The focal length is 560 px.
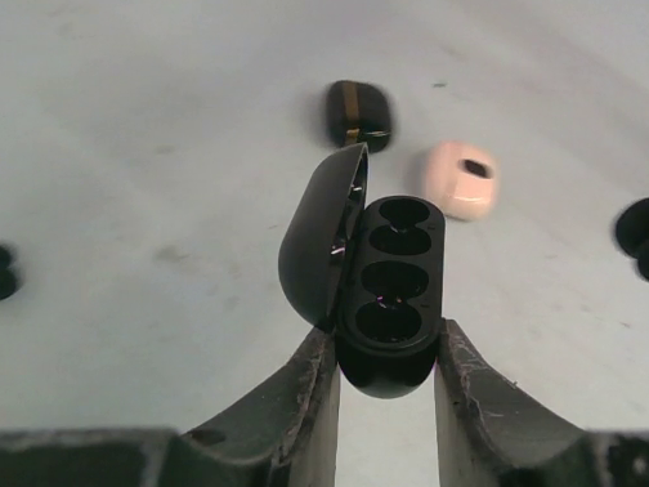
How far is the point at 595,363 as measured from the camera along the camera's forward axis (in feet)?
0.920

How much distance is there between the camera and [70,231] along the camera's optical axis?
11.11 inches

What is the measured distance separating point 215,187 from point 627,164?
11.74 inches

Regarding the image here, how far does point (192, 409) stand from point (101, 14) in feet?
0.908

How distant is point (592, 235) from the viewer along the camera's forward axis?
13.38 inches

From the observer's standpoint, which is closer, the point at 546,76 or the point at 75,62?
the point at 75,62

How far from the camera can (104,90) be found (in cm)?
34.3

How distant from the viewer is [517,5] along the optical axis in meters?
0.504

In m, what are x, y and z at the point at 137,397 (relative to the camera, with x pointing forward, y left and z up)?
(0.238, 0.076, -0.064)

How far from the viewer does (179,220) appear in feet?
0.970

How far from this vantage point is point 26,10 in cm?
37.5

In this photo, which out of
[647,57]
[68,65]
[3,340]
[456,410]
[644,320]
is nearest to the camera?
[456,410]

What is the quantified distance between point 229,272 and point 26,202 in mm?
102

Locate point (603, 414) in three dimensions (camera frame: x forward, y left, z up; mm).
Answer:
(263, -142, -87)

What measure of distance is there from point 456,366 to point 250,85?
0.992 feet

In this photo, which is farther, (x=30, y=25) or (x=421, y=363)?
(x=30, y=25)

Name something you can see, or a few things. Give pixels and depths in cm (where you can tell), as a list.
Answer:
- gold band [353, 103]
- black charging case [389, 275]: 13.6 cm
- pinkish-white case [459, 182]: 31.4 cm

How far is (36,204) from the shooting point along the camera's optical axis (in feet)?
0.945
